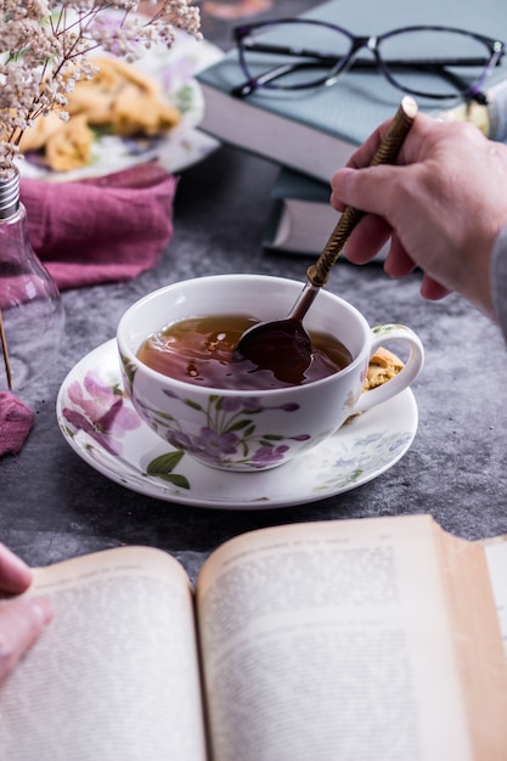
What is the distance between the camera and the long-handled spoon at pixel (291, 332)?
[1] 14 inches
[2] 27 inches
[2]
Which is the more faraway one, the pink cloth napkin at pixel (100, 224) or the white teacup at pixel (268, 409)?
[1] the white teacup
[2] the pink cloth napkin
[2]
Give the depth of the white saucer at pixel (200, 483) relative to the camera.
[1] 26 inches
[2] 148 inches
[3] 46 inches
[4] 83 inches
[1]
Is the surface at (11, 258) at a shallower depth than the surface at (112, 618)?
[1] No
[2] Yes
[1]
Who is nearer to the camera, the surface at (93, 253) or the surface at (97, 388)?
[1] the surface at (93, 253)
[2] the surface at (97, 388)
[2]
